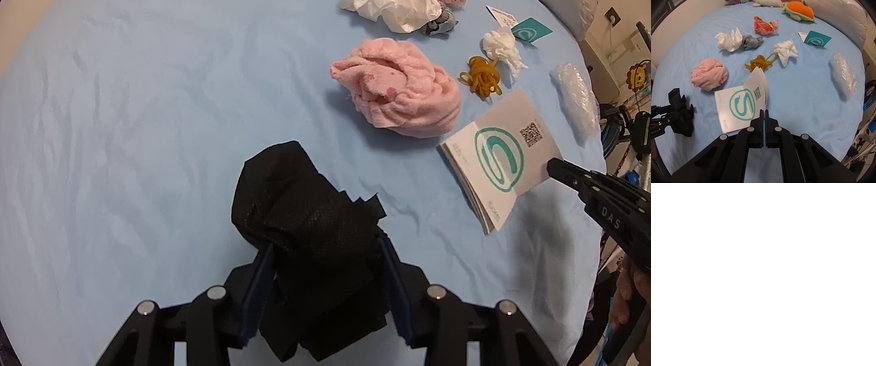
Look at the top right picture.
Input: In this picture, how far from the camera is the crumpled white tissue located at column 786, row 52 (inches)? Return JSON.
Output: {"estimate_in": 7.1}
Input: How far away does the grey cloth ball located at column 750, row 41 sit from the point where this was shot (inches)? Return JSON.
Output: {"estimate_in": 8.0}
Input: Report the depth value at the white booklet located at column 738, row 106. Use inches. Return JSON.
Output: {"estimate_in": 6.5}
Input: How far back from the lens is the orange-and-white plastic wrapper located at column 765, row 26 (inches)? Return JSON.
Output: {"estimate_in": 8.5}
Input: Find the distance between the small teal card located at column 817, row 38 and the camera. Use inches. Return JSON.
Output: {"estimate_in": 7.9}
